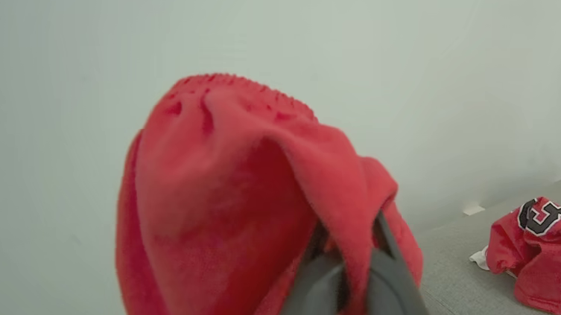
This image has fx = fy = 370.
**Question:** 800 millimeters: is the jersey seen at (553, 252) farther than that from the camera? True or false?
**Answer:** false

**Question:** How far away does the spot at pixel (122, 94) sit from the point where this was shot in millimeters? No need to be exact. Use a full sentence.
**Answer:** The z-distance from the camera to the spot at pixel (122, 94) is 562 millimeters.

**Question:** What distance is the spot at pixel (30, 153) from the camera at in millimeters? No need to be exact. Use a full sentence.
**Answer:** Measured from the camera, the spot at pixel (30, 153) is 536 millimeters away.

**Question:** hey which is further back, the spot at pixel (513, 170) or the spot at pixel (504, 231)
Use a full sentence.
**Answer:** For the spot at pixel (513, 170) versus the spot at pixel (504, 231), the deeper object is the spot at pixel (513, 170).

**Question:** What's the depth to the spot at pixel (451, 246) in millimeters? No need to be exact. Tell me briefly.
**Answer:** The spot at pixel (451, 246) sits 600 millimeters from the camera.

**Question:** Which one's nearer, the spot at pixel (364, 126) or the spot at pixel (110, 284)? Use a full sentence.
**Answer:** In the depth comparison of the spot at pixel (364, 126) and the spot at pixel (110, 284), the closer one is the spot at pixel (110, 284).

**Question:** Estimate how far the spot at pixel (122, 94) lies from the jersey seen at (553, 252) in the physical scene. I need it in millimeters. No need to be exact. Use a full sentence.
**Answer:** The distance separating the jersey seen at (553, 252) and the spot at pixel (122, 94) is roughly 633 millimeters.

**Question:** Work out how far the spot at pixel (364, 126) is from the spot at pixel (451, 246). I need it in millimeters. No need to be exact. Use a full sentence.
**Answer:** The Euclidean distance from the spot at pixel (364, 126) to the spot at pixel (451, 246) measures 313 millimeters.

